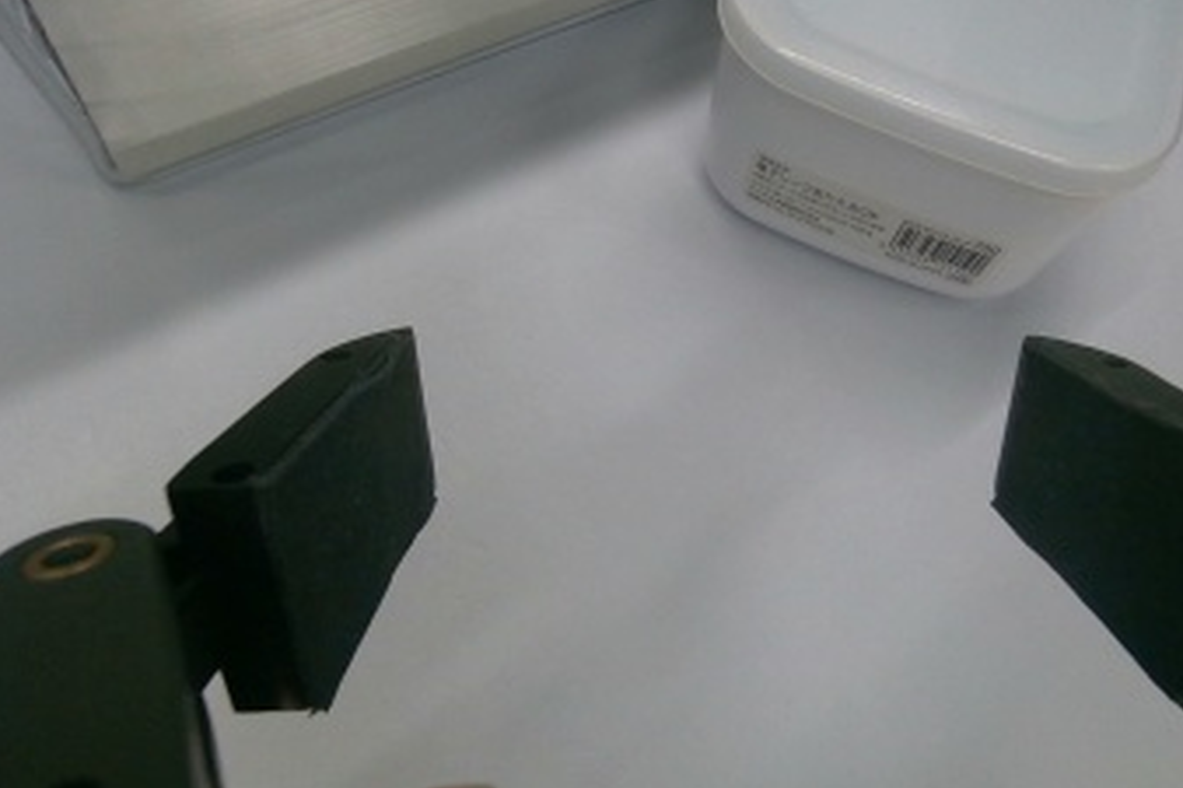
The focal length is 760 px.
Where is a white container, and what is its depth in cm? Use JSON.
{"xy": [946, 106], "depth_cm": 16.8}
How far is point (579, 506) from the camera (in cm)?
18.3
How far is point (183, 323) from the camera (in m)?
0.192
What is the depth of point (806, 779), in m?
0.162
